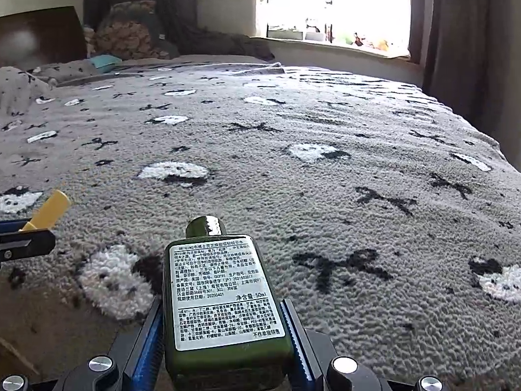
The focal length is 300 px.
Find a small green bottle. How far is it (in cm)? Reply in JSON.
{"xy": [226, 339], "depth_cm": 8.7}
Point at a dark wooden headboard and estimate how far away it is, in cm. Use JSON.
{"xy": [36, 38], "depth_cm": 119.8}
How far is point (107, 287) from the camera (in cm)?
23.9
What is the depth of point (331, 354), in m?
0.081
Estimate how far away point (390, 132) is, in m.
0.503
